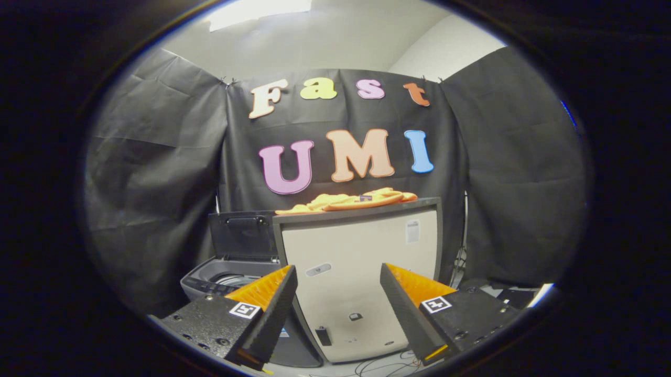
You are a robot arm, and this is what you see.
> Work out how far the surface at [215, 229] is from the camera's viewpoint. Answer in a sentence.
The distance from the camera to the surface at [215, 229] is 552 mm.
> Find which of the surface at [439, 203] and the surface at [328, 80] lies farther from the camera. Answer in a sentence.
As for the surface at [439, 203] and the surface at [328, 80], the farther away is the surface at [328, 80].
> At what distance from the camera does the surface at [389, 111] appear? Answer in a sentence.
Measured from the camera, the surface at [389, 111] is 889 mm away.
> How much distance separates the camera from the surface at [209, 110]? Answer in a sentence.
The surface at [209, 110] is at a depth of 647 mm.
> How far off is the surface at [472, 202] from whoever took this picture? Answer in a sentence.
Relative to the camera, the surface at [472, 202] sits at a depth of 894 mm.
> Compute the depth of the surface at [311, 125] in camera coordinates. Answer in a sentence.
The distance from the camera to the surface at [311, 125] is 843 mm.
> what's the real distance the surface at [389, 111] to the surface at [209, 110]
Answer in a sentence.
The 3D distance between the surface at [389, 111] and the surface at [209, 110] comes to 1075 mm.
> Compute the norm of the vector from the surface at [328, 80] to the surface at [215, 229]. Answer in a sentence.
The actual distance between the surface at [328, 80] and the surface at [215, 229] is close to 1155 mm.
